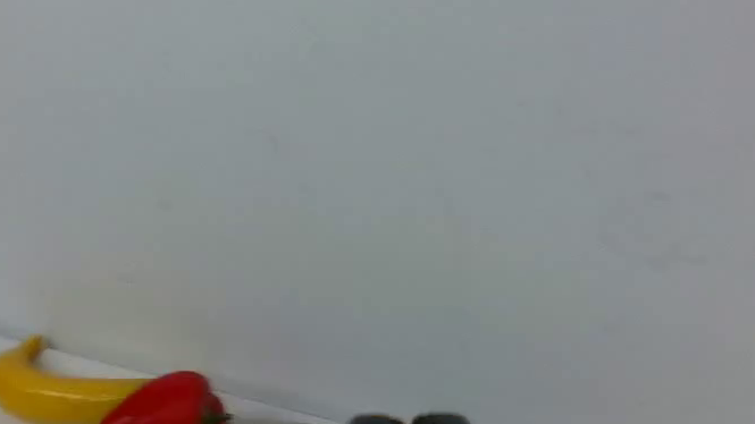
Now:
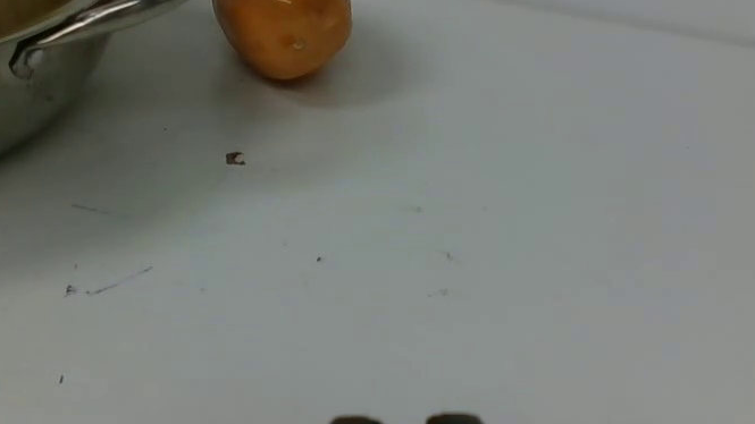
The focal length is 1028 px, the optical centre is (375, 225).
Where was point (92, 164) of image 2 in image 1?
out of view
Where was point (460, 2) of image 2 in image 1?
out of view
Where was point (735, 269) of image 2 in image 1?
out of view
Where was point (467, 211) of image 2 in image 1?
out of view
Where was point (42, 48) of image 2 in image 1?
out of view
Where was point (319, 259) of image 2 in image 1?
out of view
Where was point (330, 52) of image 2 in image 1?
out of view
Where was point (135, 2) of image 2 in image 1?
out of view
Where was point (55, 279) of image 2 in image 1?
out of view
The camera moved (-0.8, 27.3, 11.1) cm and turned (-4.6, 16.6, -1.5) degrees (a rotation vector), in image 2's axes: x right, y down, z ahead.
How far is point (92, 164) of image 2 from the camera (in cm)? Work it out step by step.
In image 1: out of view, so can't triangulate
Estimated depth ≈ 42.3 cm
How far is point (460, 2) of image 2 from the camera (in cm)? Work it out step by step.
In image 1: out of view, so can't triangulate
Estimated depth ≈ 57.4 cm
